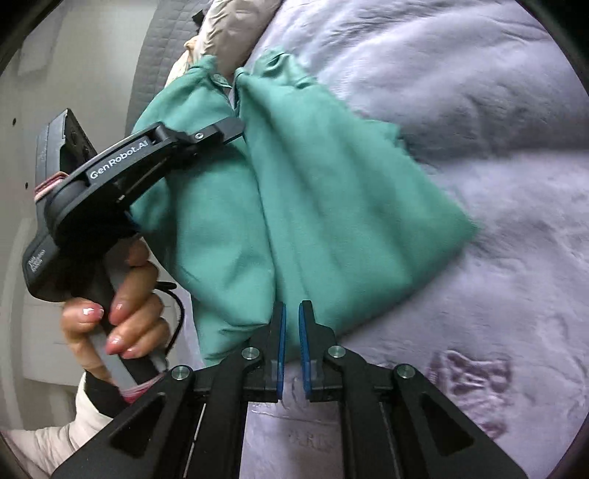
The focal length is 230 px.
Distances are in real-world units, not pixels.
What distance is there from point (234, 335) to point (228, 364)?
50mm

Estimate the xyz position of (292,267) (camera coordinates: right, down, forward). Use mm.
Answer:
(1, 8, 105)

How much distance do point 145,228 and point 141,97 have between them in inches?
63.55

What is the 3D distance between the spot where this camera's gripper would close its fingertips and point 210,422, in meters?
0.09

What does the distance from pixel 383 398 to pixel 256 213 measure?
0.10m

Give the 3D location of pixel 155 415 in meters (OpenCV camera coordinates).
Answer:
(-0.039, 0.048, 0.043)

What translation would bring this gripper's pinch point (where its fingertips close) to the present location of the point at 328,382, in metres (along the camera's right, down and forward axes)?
(0.010, 0.001, -0.073)

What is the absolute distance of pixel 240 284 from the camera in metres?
0.11

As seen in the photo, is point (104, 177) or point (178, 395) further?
point (104, 177)

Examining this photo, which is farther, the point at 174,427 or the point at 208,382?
the point at 208,382

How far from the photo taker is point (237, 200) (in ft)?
0.39

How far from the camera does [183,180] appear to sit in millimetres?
134

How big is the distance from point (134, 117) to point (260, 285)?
70.05 inches

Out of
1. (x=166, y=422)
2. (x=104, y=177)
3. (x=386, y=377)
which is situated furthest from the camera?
(x=104, y=177)

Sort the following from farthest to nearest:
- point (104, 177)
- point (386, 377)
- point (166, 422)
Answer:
1. point (104, 177)
2. point (386, 377)
3. point (166, 422)

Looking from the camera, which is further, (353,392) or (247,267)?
(247,267)

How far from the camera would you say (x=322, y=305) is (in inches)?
3.67

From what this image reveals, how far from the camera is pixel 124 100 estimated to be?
3.220 feet

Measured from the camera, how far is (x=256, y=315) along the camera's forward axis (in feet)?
0.34

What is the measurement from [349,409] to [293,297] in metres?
0.06

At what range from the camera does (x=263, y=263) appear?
10.9 cm

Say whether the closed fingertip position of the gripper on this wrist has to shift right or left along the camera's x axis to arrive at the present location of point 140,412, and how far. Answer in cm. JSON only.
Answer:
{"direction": "left", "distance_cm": 4.3}

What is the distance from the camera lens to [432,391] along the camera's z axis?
46mm

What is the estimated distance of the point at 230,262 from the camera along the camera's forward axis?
0.11m

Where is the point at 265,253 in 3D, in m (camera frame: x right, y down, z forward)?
(-0.012, 0.001, 0.110)

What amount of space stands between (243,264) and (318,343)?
5.4 centimetres
